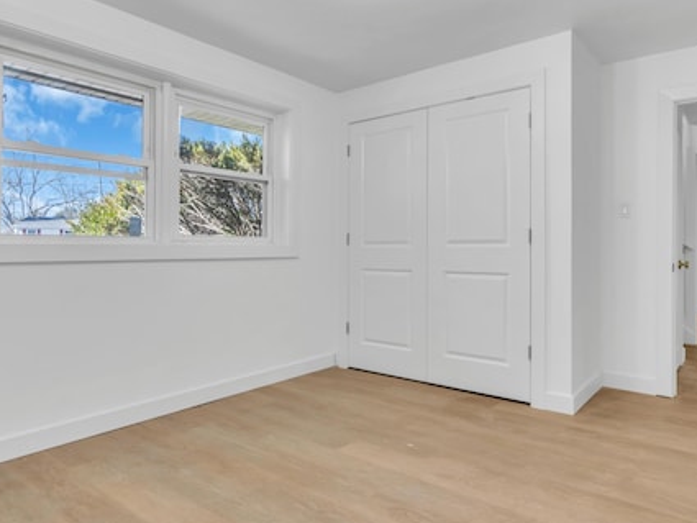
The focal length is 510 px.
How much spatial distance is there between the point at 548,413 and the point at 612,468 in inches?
30.5

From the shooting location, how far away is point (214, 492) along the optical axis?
211 centimetres

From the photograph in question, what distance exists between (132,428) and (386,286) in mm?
2013

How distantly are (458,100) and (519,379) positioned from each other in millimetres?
1937

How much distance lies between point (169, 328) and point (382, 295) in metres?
1.63

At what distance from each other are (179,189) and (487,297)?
2155 mm

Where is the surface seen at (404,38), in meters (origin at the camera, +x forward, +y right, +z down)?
(3.15, 0.35, -1.40)

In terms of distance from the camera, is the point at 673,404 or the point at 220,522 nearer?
the point at 220,522

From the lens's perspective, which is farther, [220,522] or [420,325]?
[420,325]

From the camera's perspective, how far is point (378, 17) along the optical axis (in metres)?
2.86

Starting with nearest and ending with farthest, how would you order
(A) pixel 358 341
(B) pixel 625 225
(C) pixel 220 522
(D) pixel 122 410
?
(C) pixel 220 522 → (D) pixel 122 410 → (B) pixel 625 225 → (A) pixel 358 341

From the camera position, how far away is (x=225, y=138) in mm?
3658

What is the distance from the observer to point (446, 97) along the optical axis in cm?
356

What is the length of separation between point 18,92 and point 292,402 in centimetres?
231

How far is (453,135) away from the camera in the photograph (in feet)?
11.6

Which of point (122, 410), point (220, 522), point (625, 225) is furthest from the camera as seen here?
point (625, 225)

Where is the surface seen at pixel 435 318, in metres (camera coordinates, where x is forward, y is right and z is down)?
(3.69, 0.64, 0.42)

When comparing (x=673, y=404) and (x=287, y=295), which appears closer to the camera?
(x=673, y=404)

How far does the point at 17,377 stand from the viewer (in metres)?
2.49

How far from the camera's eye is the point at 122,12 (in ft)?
9.32

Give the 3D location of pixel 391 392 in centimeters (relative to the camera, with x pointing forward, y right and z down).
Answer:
(353, 30, 91)

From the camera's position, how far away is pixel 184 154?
3.38m

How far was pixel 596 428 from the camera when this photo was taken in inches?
108
